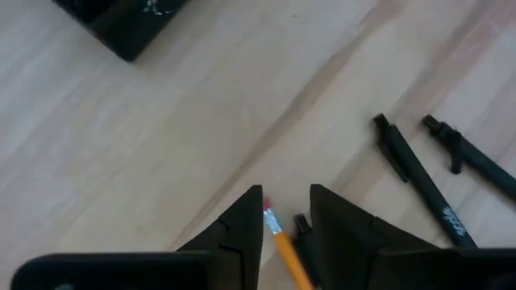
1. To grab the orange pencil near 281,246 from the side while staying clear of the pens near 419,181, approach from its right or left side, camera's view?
left
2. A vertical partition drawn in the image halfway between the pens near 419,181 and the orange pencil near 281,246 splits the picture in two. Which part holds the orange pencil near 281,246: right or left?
left
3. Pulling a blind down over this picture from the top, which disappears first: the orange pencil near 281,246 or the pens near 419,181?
the pens
